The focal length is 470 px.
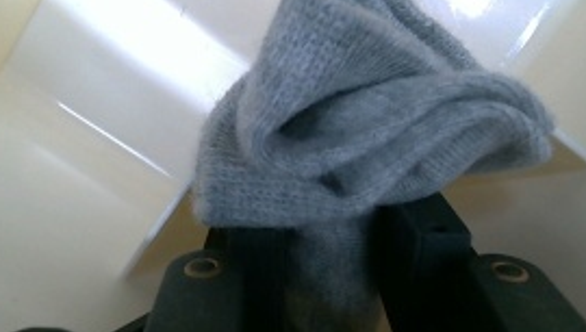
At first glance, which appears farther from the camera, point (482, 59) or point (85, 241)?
point (482, 59)

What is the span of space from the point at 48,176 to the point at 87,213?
1.2 centimetres

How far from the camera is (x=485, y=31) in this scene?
0.408 ft

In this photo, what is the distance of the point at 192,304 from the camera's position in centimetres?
6.2

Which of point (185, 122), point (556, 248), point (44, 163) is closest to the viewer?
point (556, 248)

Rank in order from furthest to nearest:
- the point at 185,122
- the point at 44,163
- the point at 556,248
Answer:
the point at 185,122 > the point at 44,163 > the point at 556,248

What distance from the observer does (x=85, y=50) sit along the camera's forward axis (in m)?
0.12

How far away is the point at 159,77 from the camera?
0.404 ft

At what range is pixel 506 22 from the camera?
12.4 centimetres

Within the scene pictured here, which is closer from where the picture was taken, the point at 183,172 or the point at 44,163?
the point at 44,163

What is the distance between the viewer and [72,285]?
76 mm

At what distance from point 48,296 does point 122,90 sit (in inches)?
2.80

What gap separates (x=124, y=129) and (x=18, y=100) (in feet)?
0.09

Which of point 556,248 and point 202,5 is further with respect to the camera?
point 202,5

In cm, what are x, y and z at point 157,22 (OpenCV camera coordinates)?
(-3.5, -3.6, 12.1)

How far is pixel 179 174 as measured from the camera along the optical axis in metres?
0.13

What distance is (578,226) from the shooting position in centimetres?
7.8

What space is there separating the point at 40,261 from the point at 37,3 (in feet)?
0.24

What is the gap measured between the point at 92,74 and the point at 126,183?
0.098 feet

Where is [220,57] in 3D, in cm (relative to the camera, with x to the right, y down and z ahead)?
(-1.9, -2.8, 12.3)

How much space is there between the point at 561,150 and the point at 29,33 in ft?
0.41

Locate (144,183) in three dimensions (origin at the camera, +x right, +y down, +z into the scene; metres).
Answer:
(-0.039, 0.005, 0.122)

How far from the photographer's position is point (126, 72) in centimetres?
12.3
